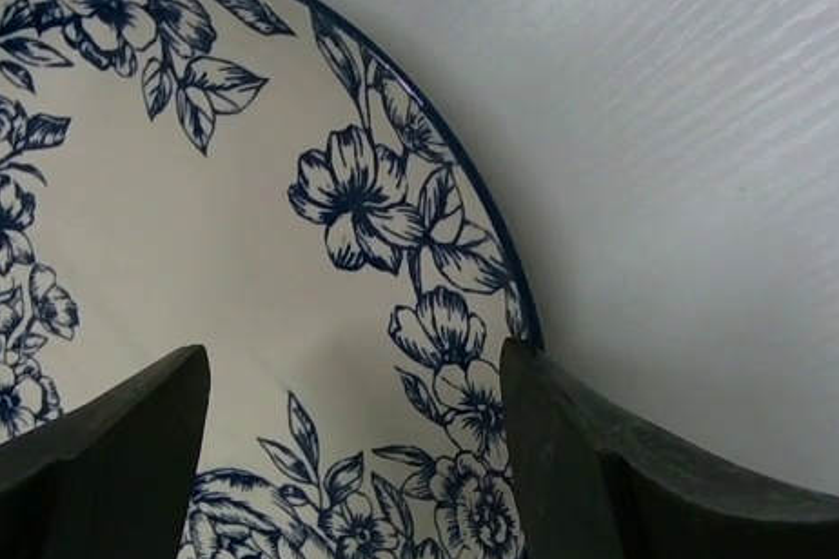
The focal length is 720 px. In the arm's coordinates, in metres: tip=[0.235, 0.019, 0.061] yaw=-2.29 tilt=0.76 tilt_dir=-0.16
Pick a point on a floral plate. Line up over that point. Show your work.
Floral plate: pixel (160, 155)
Where the gripper would land: (415, 314)
Gap right in the image ~ -0.076 m
Gap up in the image ~ 0.036 m
Image right, in the arm's axes = (cos(yaw), sin(yaw)) = (cos(-2.29), sin(-2.29)) = (-0.659, -0.752)
Image up, in the arm's axes = (-sin(yaw), cos(yaw)) = (0.752, -0.659)
Move = gap right * image right + gap up * image up = -0.076 * (-0.659, -0.752) + 0.036 * (0.752, -0.659) = (0.077, 0.033) m
Goal = tip + move = (0.235, 0.019) + (0.077, 0.033) = (0.312, 0.052) m
Length of the move = sqrt(0.077**2 + 0.033**2) = 0.084 m
Lined up already (within 0.02 m)? 0.084 >= 0.02, so no
